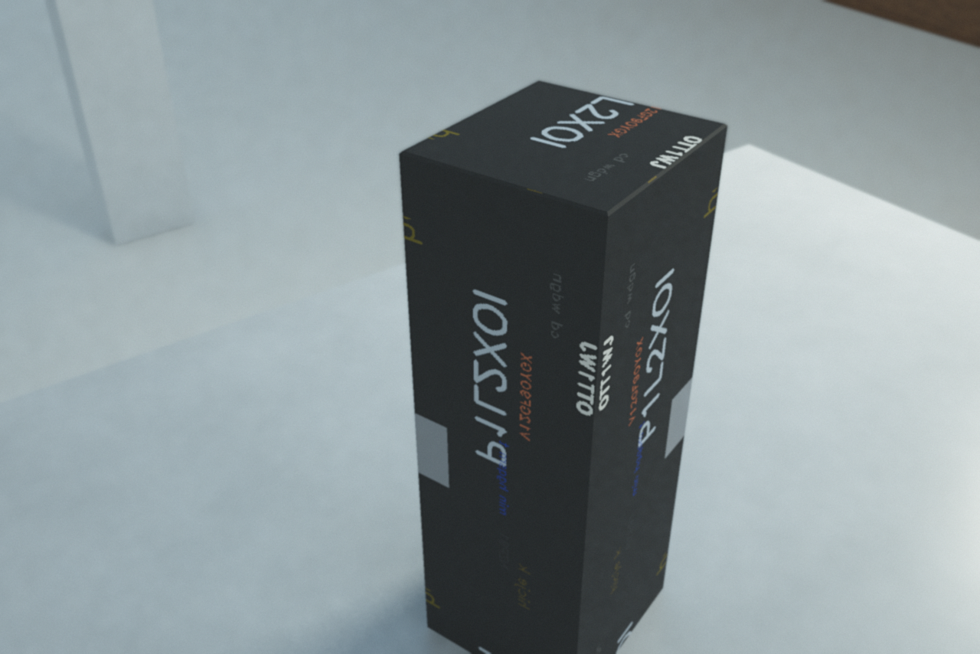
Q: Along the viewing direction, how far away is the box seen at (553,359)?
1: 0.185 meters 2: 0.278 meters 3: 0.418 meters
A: 2
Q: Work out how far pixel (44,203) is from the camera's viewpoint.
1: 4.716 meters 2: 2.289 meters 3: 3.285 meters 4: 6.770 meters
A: 2
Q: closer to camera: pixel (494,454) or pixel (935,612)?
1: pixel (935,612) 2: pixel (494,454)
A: 2
